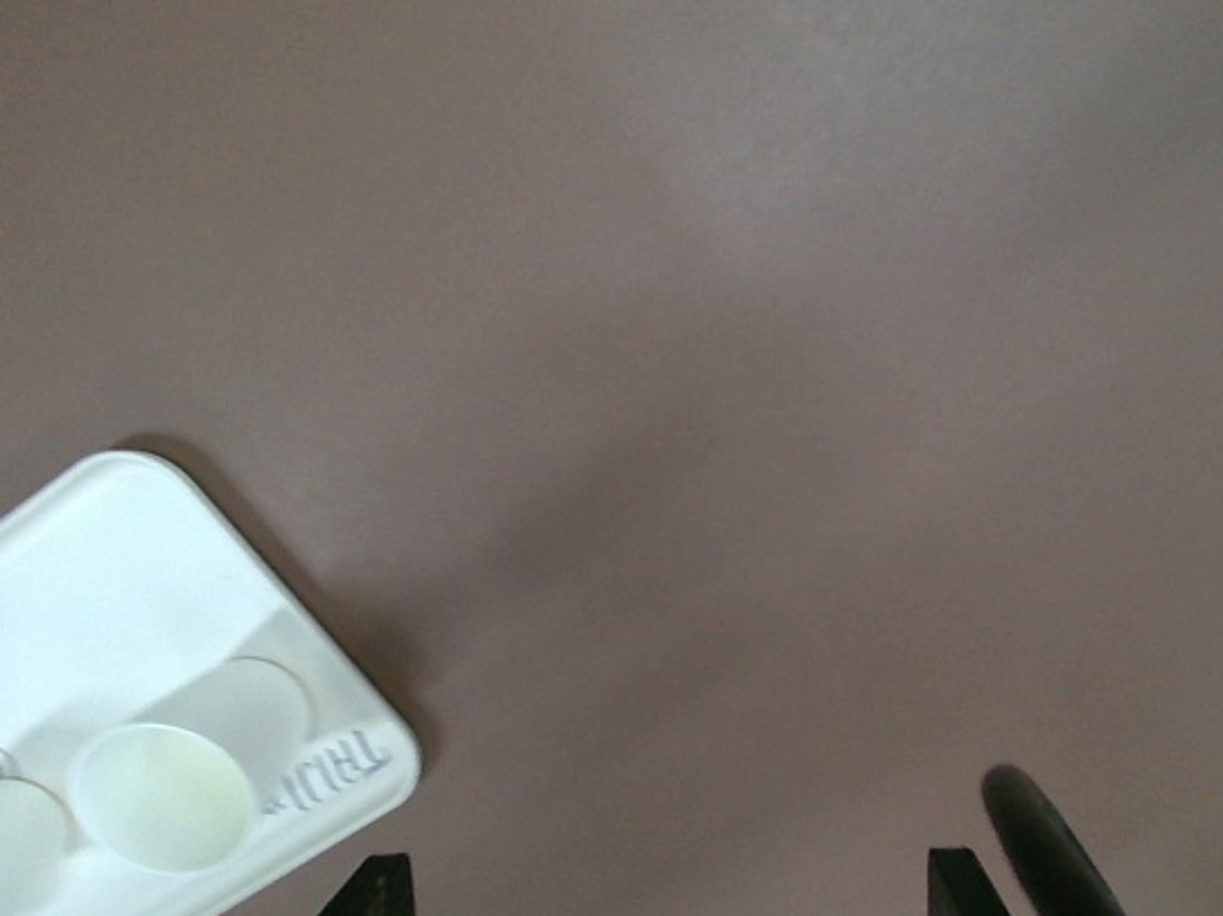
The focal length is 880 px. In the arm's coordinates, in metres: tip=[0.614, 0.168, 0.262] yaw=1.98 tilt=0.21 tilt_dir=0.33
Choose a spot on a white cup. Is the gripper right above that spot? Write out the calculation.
White cup: pixel (172, 784)
Where the gripper would land: (707, 493)
Offset right in the picture: about -0.232 m
Offset up in the picture: about -0.108 m
Picture right, in the arm's axes = (cos(yaw), sin(yaw)) = (cos(1.98), sin(1.98)) = (-0.398, 0.917)
Picture up, in the arm's axes = (-sin(yaw), cos(yaw)) = (-0.917, -0.398)
Move = offset right * picture right + offset up * picture up = -0.232 * (-0.398, 0.917) + (-0.108) * (-0.917, -0.398) = (0.191, -0.170) m
Target = tip + move = (0.614, 0.168) + (0.191, -0.170) = (0.805, -0.002) m
Distance to move = sqrt(0.191^2 + (-0.170)^2) = 0.256 m
Lined up (within 0.02 m)? 0.256 >= 0.02, so no
